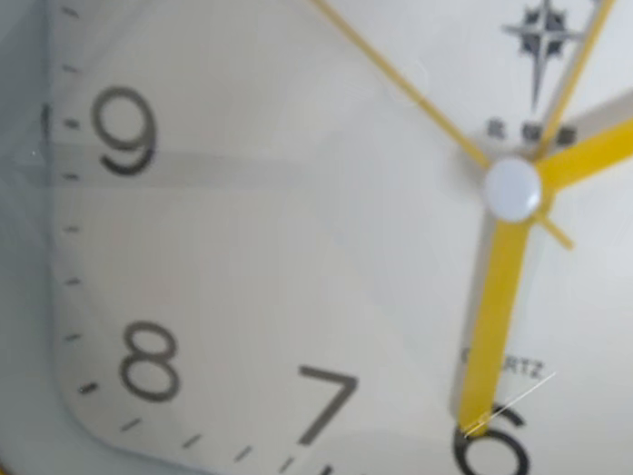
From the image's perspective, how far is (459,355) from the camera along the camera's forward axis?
71 mm

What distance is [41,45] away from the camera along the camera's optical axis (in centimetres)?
9.4

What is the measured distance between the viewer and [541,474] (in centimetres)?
6.6

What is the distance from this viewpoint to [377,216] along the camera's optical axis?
76 mm

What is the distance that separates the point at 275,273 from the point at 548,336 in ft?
0.115

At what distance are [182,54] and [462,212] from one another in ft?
0.132

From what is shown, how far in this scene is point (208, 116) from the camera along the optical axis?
3.39 inches

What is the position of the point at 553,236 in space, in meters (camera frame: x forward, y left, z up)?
(0.065, -0.026, 0.000)

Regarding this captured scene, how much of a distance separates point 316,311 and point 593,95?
0.136 ft

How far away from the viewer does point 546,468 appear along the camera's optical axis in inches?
2.59

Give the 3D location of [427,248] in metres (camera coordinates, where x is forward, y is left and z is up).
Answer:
(0.073, -0.013, -0.001)

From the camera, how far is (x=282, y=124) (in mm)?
82

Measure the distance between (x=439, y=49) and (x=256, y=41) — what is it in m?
0.023

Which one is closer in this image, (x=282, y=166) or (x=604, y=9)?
(x=604, y=9)

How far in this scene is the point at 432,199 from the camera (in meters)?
0.072

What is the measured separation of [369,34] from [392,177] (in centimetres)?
1.6

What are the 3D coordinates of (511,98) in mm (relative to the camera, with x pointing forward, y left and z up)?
(67, -22, 15)

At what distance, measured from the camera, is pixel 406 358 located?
7.4cm
